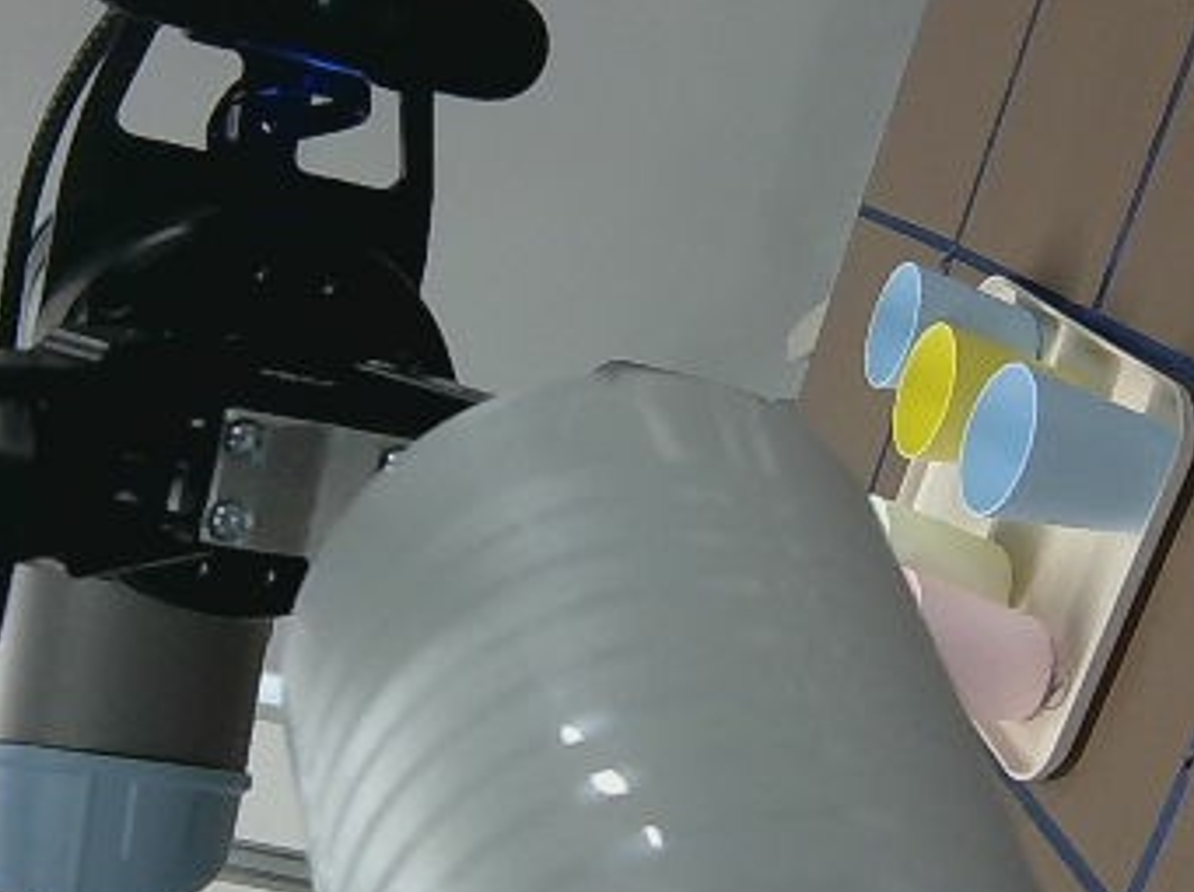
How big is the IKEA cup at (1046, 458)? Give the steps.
True span ≈ 9.5 cm
Opposite edges: (969, 427), (1153, 503)
Span in pixels = √((1153 - 969)² + (503 - 427)²) = 199 px
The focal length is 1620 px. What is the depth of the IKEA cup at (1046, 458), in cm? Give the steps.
Distance from the camera = focal length · true span / span in pixels = 1620 · 9.5 / 199 = 77.3 cm
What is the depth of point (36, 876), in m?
0.362
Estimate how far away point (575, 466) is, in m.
0.162
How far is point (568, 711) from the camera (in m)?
0.142
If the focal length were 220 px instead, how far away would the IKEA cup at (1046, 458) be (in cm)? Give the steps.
Distance from the camera = focal length · true span / span in pixels = 220 · 9.5 / 199 = 10.5 cm
